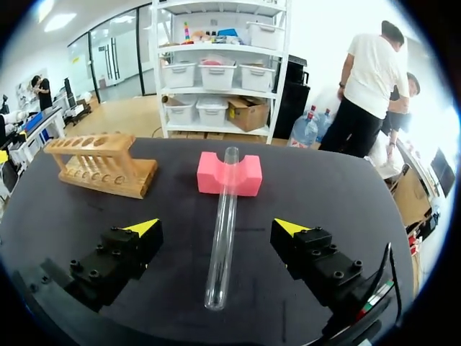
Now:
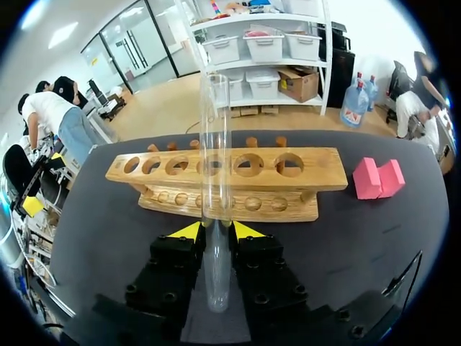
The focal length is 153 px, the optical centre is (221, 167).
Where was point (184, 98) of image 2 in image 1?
[142, 117]
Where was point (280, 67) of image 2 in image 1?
[230, 96]
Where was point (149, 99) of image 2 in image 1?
[112, 112]
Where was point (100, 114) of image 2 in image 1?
[66, 117]
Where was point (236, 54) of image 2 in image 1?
[191, 80]
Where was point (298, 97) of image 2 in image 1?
[243, 126]
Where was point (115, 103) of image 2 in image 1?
[82, 109]
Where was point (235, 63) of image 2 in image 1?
[188, 89]
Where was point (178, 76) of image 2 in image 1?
[143, 94]
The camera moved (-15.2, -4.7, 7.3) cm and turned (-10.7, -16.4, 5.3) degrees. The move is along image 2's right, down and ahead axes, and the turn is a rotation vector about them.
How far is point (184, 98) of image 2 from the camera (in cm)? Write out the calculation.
Same point in image 1: (142, 117)
Lens distortion: too large to triangulate
Depth ≈ 212.0 cm
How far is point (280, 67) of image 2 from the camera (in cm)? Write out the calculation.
Same point in image 1: (230, 96)
Lens distortion: too large to triangulate
Depth ≈ 115.1 cm
